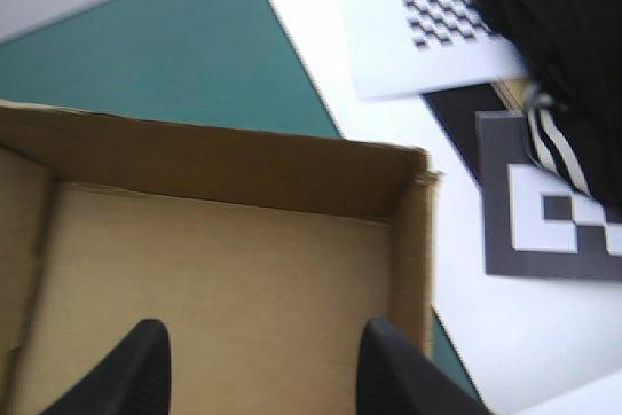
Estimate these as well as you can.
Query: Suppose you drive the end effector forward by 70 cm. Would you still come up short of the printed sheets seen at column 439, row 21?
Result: No
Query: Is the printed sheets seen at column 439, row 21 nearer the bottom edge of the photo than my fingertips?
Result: No.
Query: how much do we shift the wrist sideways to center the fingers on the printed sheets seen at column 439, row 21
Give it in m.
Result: For the printed sheets seen at column 439, row 21: 0.137 m right.
